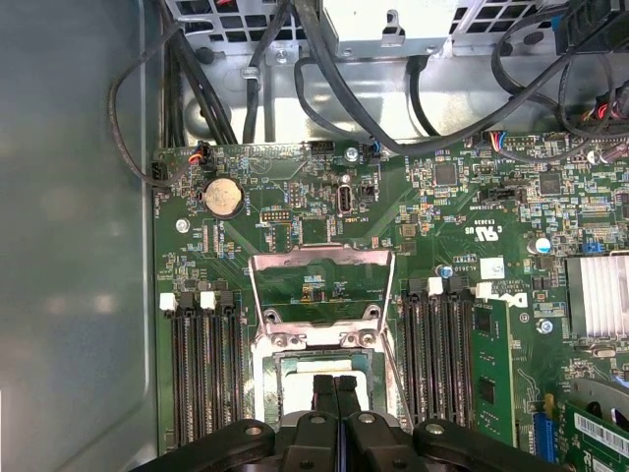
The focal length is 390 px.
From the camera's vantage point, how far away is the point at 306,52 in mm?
233

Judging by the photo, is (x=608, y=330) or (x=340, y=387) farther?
(x=608, y=330)

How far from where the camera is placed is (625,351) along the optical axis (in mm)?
209

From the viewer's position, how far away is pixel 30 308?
12.1cm

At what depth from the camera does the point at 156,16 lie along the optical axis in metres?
0.219

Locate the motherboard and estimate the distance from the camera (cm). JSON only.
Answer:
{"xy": [296, 206], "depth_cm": 21.5}

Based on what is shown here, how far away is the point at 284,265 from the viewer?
0.210 m

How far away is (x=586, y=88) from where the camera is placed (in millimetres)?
227

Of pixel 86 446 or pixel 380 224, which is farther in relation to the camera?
pixel 380 224

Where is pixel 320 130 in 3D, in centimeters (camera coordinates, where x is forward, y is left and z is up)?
(23.1, -0.5, 6.5)

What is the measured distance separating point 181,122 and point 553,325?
0.793 ft

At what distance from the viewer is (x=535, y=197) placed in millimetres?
215

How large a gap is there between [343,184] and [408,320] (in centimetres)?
8.0

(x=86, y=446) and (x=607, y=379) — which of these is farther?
(x=607, y=379)

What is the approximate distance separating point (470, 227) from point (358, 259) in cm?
6.4

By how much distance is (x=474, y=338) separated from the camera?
20.0 centimetres

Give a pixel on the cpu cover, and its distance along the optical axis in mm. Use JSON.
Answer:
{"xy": [319, 254], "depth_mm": 212}

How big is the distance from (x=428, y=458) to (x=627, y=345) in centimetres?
18.1

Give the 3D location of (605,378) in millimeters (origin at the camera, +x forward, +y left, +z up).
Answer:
(208, -159, -74)
